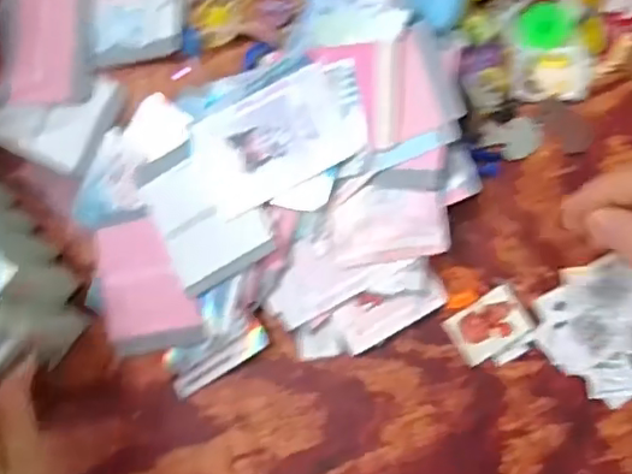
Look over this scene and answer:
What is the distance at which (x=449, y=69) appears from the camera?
0.396 m

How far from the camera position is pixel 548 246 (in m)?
0.399

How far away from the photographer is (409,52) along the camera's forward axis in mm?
401

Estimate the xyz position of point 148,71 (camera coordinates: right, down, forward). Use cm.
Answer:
(-10.7, -10.7, 46.2)

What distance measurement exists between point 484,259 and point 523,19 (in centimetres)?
14.3

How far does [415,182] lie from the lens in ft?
1.294

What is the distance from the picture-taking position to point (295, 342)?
42.4cm

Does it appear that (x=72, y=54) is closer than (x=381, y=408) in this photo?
No

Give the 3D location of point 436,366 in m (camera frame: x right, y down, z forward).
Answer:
(0.070, 0.075, 0.403)

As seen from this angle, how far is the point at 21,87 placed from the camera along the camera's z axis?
1.567 feet

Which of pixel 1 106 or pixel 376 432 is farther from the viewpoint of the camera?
pixel 1 106

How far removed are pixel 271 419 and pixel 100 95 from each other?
236mm

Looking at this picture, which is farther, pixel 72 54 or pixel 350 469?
pixel 72 54

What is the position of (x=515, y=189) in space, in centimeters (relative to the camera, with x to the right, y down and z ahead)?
(11.8, -2.8, 41.0)

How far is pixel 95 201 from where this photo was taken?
45.1 centimetres

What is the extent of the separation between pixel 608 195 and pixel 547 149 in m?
0.101

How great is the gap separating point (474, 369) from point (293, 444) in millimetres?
115

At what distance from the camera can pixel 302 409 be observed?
41.6 centimetres

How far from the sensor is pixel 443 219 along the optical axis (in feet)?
1.279

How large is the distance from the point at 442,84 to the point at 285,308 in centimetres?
15.8

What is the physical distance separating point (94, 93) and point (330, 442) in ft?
0.883
